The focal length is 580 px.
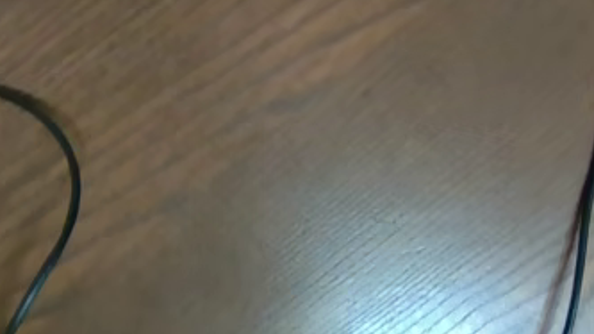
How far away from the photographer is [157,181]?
32.0 cm

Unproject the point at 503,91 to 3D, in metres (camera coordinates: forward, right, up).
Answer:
(0.328, 0.115, 0.041)

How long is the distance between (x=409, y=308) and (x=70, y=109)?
0.720 ft

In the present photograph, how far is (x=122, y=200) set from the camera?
31.9 centimetres

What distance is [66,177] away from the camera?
31.7 centimetres

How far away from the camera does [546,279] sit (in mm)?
336

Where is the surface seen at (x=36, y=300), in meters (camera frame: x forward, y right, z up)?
(0.320, -0.147, -0.075)

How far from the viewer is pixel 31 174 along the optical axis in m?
0.316

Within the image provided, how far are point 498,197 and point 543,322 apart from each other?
8.2cm

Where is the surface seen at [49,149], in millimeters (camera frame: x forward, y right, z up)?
(315, -135, 9)

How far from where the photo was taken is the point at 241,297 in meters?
0.327

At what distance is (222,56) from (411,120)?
109 mm

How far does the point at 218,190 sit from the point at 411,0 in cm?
14.7

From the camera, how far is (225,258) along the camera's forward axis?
32.5 centimetres

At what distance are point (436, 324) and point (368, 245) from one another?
63 millimetres

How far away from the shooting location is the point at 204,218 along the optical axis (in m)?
0.322

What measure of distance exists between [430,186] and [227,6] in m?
0.149

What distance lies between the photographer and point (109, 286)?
0.322 meters
